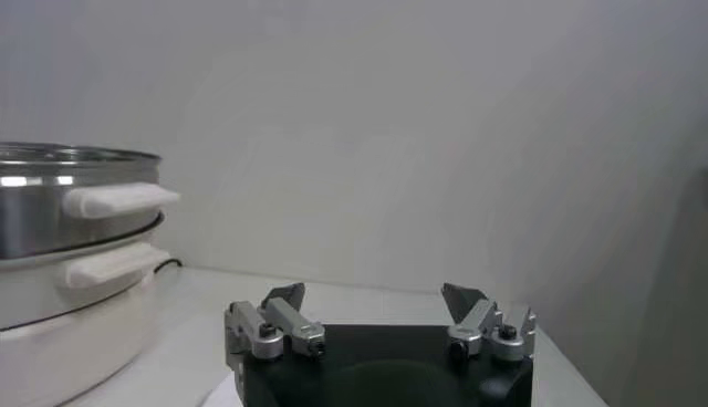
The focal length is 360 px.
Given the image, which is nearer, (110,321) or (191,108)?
(110,321)

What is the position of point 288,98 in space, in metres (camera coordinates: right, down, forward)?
(-0.118, -0.179, 0.610)

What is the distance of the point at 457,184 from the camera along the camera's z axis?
59.2cm

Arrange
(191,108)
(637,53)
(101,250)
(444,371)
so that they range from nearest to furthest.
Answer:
(444,371), (101,250), (637,53), (191,108)

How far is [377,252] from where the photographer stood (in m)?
0.633

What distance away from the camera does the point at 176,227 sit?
2.239 ft

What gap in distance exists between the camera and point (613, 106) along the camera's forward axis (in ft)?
1.764

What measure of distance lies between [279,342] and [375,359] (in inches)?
1.51

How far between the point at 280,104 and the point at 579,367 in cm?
69.0

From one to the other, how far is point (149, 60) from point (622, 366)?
978 mm

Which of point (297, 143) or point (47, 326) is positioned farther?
point (297, 143)

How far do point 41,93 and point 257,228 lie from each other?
1.584ft

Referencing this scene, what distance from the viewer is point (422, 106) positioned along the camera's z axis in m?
0.578

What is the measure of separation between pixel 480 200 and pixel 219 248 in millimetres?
476

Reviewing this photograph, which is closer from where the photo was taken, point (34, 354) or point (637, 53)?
point (34, 354)

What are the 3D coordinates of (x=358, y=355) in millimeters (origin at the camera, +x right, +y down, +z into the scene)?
(0, 60, 144)

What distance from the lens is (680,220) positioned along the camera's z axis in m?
0.558

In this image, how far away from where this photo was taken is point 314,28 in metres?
0.586

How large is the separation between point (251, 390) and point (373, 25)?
1.855ft

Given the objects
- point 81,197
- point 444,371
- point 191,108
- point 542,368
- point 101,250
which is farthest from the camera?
point 191,108

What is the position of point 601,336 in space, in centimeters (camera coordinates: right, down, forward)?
(41.3, 22.4, 61.0)

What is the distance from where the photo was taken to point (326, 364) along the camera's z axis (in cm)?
13.8

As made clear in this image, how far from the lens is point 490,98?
1.841 feet
